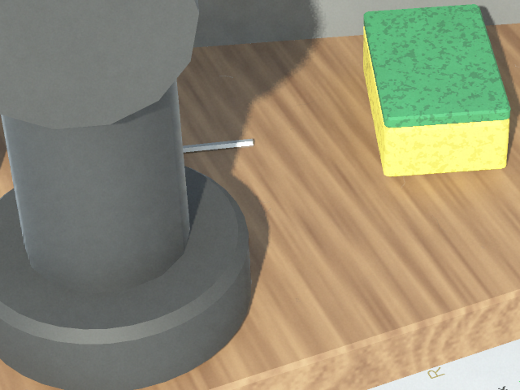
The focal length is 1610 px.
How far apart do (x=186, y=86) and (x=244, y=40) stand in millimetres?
45

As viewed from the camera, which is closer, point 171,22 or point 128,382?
point 171,22

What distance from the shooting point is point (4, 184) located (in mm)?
738

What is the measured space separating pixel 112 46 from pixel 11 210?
15.2 cm

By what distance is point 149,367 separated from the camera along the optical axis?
62.6cm

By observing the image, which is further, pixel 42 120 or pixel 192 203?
pixel 192 203

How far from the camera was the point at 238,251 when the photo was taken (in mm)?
646

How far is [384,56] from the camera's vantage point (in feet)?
2.440

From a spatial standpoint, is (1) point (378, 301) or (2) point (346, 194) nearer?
(1) point (378, 301)

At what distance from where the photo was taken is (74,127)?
1.833 feet

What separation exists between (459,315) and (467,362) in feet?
2.886

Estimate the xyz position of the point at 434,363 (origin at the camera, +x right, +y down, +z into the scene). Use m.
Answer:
(0.073, 0.071, 0.676)

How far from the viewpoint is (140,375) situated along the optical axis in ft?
2.057

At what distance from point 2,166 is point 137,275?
147mm

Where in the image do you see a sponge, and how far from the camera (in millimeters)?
(435,91), 721 millimeters

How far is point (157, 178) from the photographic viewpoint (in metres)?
0.607

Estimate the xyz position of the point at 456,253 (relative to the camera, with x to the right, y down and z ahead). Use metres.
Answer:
(0.084, 0.025, 0.690)

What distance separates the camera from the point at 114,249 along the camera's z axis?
2.020 ft
